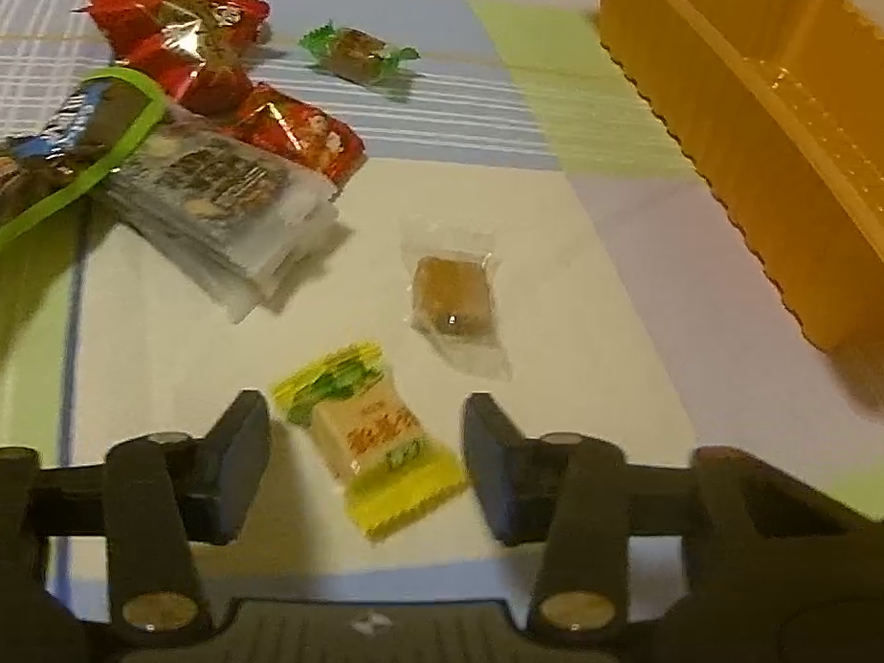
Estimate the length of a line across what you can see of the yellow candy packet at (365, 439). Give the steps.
Real size ≈ 2.4 cm
Opposite edges: (327, 464), (410, 410)
Size in the image = sqrt((410 - 327)^2 + (464 - 410)^2) = 99 px
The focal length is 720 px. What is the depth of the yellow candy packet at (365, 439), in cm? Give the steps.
Distance from the camera = focal length * real size / size in the image = 720 * 2.4 / 99 = 17.5 cm
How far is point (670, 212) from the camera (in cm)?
26.9
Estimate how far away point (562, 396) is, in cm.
19.5
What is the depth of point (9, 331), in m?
0.175
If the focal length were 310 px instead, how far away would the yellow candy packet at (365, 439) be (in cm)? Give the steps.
Distance from the camera = focal length * real size / size in the image = 310 * 2.4 / 99 = 7.5 cm
